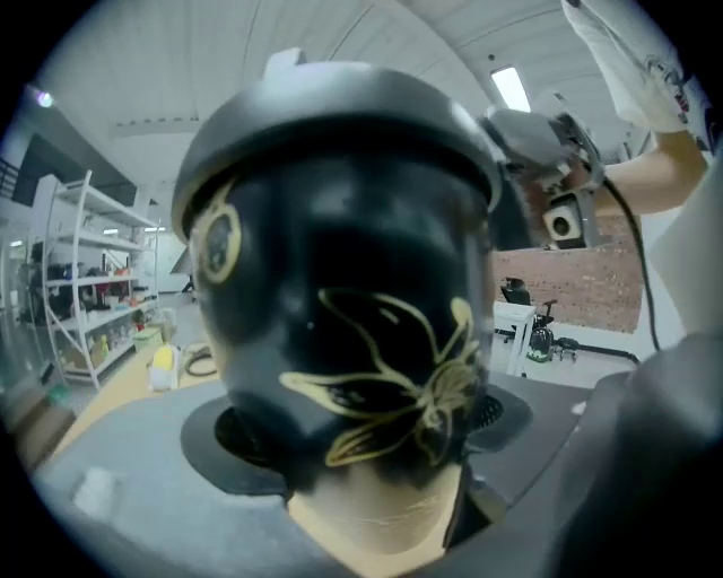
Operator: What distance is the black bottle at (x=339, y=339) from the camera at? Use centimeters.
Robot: ~10.9 cm.
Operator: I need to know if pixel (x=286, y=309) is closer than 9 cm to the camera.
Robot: No.
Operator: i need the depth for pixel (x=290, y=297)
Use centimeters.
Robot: ~11.1 cm.
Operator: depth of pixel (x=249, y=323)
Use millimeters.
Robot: ~113 mm.
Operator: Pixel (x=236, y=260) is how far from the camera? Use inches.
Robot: ~4.5 in.
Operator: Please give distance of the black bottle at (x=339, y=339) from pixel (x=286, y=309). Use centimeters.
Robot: ~4.2 cm.
